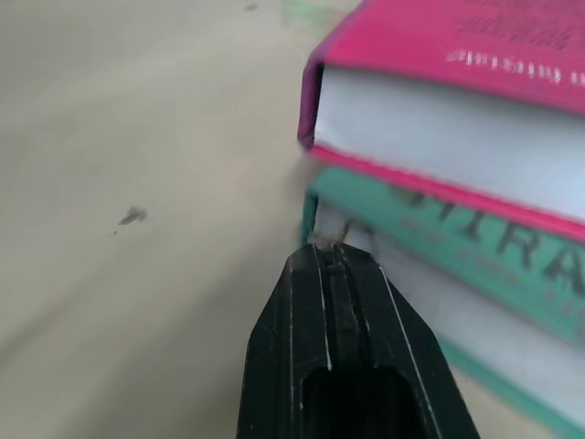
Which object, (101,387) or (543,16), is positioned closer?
(101,387)

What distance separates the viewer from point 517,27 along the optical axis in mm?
106

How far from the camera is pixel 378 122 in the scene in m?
0.097

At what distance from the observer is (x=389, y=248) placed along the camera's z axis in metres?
0.101

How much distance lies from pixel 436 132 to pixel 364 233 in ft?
0.109

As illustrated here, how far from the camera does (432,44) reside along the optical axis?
9.5 cm

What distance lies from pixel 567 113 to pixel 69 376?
0.429 ft

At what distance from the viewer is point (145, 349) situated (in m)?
0.093

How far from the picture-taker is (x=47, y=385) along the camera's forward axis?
0.086 metres

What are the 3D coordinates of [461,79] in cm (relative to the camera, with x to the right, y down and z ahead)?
(4.1, -3.2, 8.3)

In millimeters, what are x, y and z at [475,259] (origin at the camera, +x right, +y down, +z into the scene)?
(45, 10, 86)

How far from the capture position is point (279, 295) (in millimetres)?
71

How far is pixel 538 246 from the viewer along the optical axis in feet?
0.286

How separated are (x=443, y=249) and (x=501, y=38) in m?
0.062

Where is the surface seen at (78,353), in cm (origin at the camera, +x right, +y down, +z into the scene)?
(-5.4, 3.5, 9.2)

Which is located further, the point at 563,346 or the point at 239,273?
the point at 239,273

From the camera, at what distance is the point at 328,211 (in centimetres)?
10.8

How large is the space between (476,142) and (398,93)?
0.075ft

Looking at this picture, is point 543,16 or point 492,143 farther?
point 543,16

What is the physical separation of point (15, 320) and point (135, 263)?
0.109 ft
